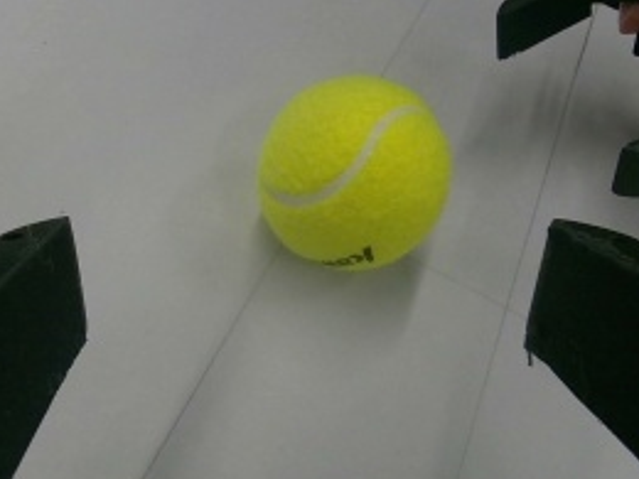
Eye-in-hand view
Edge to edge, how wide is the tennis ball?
Approx. 6.1 cm.

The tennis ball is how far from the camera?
Approx. 15.7 cm.

